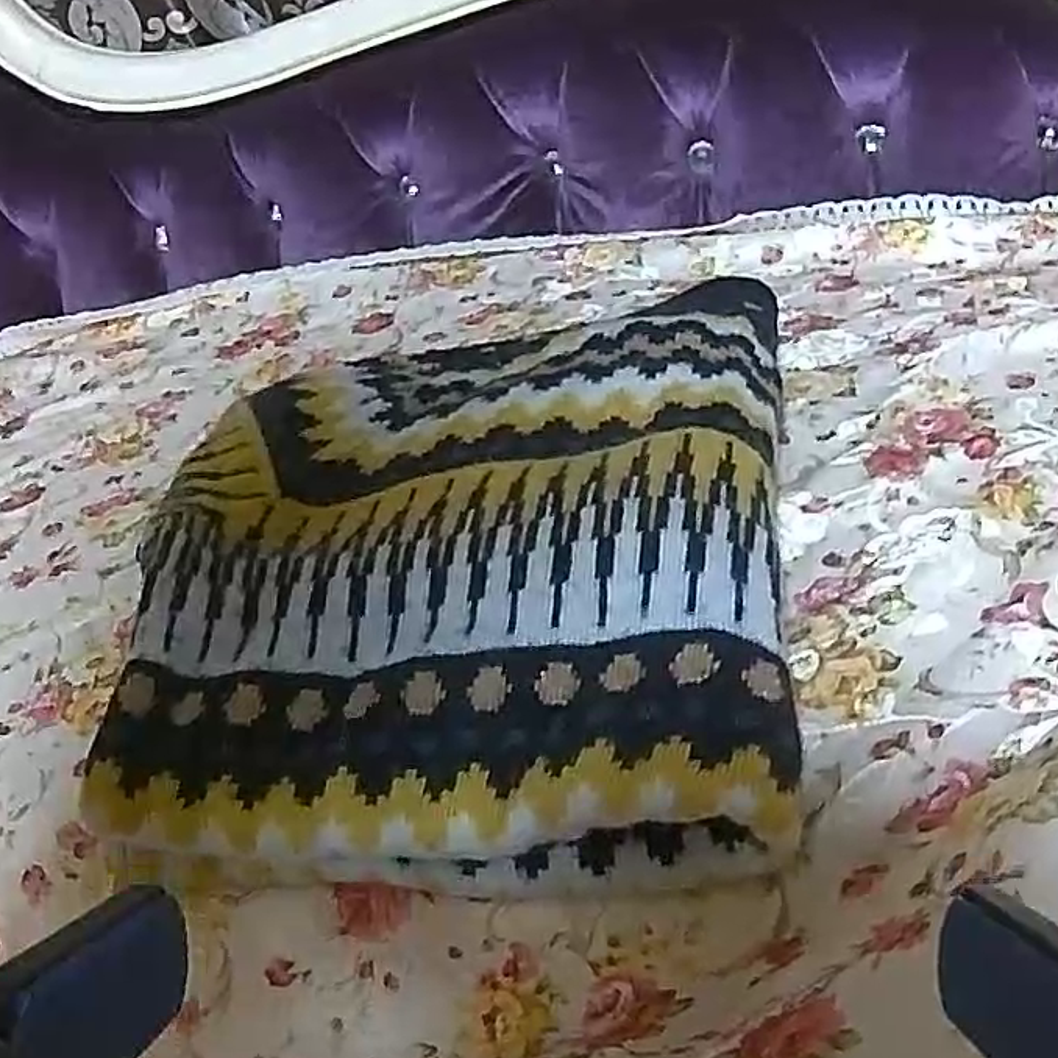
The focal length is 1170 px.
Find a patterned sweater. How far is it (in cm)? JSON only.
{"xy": [457, 609], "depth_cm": 30.3}
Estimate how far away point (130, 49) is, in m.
0.703
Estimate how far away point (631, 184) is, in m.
0.623
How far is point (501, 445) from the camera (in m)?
0.356
